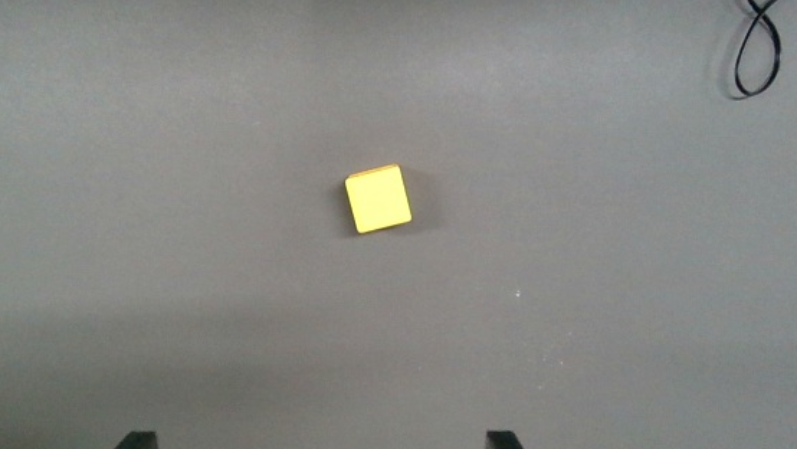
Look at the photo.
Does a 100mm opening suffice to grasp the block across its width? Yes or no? Yes.
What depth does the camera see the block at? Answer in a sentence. The scene depth at the block is 497mm.
